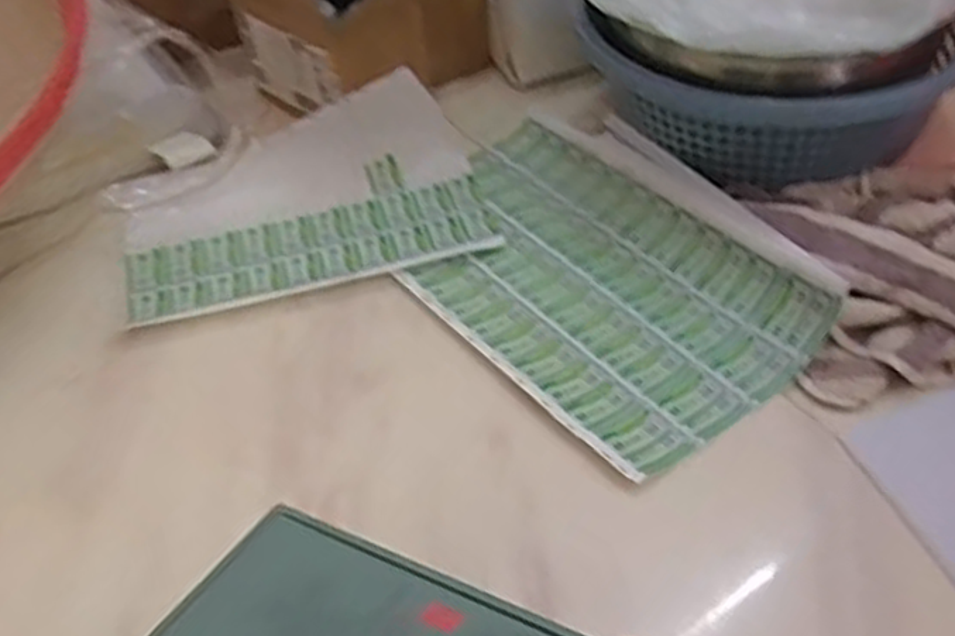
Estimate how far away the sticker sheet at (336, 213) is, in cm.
72.9
